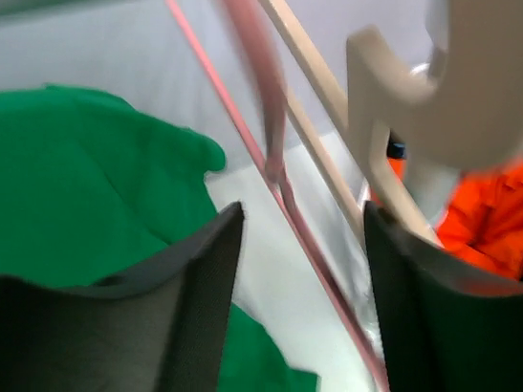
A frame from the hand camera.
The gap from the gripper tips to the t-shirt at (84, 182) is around 177 mm.
